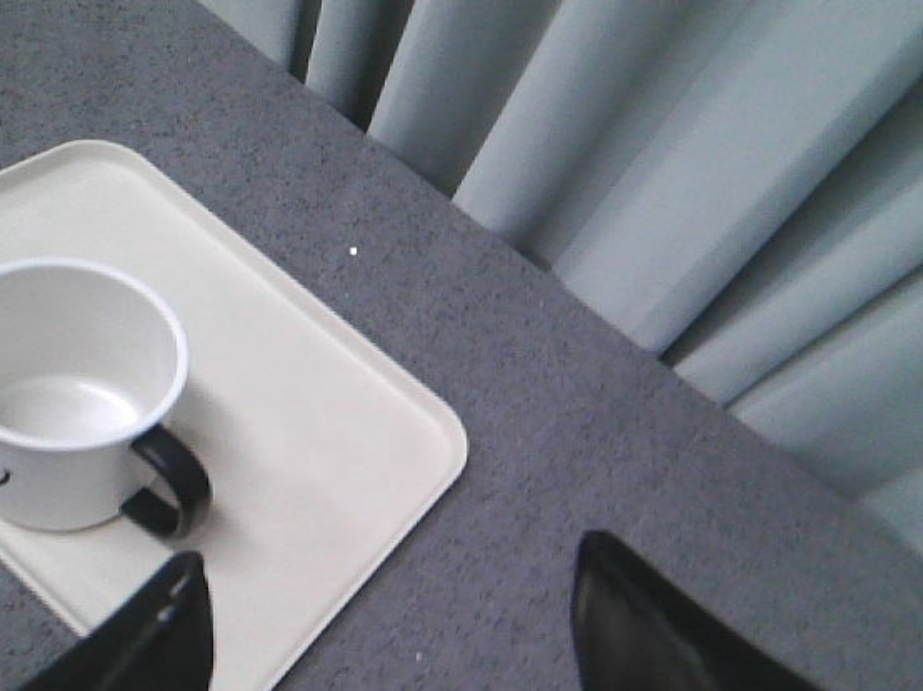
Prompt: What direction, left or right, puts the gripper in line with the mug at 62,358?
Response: Left

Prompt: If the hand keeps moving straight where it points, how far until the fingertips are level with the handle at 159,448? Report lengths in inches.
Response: 7.6 inches

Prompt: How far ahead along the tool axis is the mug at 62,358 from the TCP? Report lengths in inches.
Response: 10.5 inches

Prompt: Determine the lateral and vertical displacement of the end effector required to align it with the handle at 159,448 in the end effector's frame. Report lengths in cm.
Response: Left 9.1 centimeters and down 6.6 centimeters

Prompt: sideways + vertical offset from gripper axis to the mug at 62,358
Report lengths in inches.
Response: Left 6.0 inches and down 2.1 inches

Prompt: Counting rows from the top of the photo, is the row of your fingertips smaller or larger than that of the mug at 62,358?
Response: Larger

